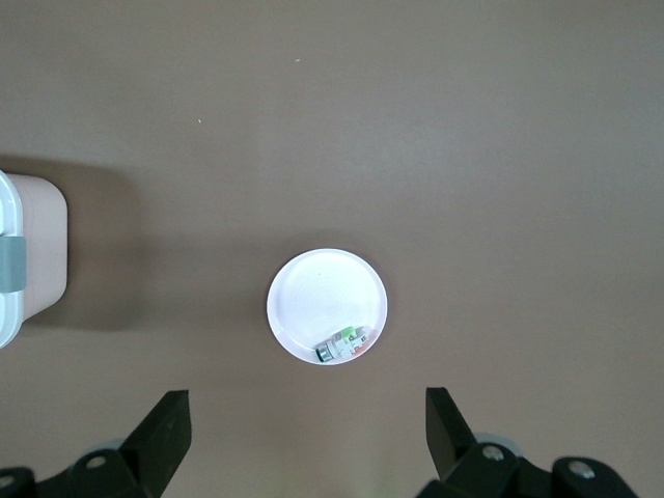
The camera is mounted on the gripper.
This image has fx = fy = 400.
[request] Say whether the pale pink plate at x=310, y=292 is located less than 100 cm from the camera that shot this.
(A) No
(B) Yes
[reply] B
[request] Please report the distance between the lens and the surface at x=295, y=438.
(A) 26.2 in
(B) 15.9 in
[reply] A
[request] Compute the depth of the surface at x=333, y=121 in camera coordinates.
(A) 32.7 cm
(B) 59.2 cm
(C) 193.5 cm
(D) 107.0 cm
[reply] B
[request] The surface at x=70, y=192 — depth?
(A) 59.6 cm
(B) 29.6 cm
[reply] A
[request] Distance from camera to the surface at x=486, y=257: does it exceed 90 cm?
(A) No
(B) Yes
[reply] A
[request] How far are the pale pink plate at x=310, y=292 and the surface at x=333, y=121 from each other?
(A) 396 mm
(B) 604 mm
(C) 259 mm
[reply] C
